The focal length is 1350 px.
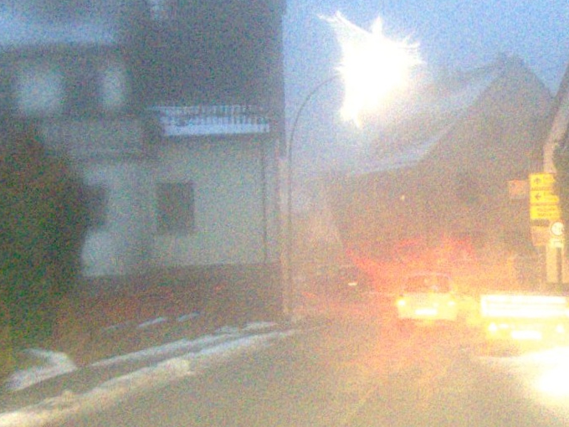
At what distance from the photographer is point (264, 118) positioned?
3504cm

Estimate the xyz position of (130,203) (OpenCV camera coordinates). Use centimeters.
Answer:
(-363, -21, 3281)

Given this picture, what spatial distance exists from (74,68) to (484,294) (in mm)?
15056

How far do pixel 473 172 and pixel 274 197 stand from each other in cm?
1413

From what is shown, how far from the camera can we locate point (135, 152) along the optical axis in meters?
33.0

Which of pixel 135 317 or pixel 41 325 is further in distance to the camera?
pixel 135 317

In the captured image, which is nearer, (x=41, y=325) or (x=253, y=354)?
(x=41, y=325)

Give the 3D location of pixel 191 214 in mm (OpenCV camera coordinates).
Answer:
(-2382, 51, 35469)

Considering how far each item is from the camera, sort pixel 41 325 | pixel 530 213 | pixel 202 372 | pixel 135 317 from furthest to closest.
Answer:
1. pixel 530 213
2. pixel 135 317
3. pixel 202 372
4. pixel 41 325

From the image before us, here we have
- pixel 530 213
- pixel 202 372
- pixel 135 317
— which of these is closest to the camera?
pixel 202 372

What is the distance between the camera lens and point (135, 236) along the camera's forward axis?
108 feet

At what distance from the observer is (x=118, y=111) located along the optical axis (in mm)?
35425

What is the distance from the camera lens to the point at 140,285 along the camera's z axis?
1134 inches

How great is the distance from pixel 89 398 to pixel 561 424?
201 inches

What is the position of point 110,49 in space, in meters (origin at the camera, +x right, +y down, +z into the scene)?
(-4.40, -3.95, 35.46)

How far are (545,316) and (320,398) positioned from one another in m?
9.09

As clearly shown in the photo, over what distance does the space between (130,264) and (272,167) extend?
4.76 m

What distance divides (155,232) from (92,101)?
357 centimetres

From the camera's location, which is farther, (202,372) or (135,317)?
(135,317)

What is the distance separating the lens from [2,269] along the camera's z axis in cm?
1673

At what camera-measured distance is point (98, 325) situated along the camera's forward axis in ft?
67.1

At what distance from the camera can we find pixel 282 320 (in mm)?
35199

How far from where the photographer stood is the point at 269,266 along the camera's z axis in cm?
3527
